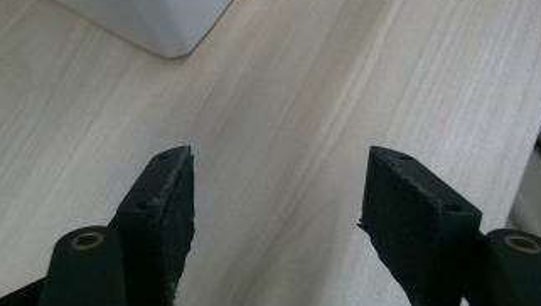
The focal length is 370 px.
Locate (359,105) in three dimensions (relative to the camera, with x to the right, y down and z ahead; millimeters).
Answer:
(42, -23, 176)

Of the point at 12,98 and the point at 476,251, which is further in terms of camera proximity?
the point at 12,98

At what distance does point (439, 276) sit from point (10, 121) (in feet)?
0.650

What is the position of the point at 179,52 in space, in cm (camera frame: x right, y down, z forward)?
(-4.3, -4.8, 17.1)

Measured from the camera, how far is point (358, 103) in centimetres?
17.6

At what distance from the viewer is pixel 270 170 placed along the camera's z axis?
0.169 metres

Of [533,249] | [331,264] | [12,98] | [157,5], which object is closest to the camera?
[533,249]

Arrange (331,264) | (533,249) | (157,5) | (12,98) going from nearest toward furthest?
1. (533,249)
2. (157,5)
3. (331,264)
4. (12,98)

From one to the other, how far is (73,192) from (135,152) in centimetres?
3.5

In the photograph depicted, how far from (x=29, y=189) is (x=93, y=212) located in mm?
35

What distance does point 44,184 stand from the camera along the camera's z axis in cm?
16.8

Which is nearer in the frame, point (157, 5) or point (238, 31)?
point (157, 5)

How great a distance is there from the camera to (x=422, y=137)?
0.172 meters

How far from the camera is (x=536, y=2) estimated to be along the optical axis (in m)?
0.188

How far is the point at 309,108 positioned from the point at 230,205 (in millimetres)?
59

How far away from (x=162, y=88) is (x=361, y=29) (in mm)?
104

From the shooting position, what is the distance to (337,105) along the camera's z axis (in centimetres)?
17.6

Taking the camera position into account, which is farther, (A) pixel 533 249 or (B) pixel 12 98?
(B) pixel 12 98

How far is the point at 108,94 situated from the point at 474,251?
0.167 meters

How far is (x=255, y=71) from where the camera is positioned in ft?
0.593

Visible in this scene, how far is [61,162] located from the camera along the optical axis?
17.1 cm

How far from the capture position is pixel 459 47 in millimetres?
183

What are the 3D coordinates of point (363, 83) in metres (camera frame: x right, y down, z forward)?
(0.044, -0.034, 0.179)
